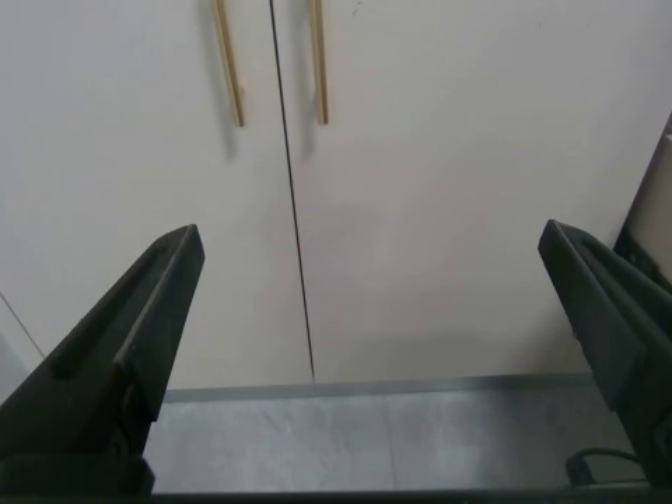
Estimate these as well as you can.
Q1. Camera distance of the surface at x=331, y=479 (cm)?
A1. Roughly 70.8 cm from the viewpoint.

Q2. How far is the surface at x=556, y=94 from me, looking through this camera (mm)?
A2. Roughly 445 mm from the viewpoint.

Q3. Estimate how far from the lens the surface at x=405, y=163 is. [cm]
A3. 48.8 cm.

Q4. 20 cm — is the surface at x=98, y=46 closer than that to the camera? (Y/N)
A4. N

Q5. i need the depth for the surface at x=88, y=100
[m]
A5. Around 0.441 m.

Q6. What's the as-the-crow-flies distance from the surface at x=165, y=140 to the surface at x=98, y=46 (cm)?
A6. They're about 9.8 cm apart.

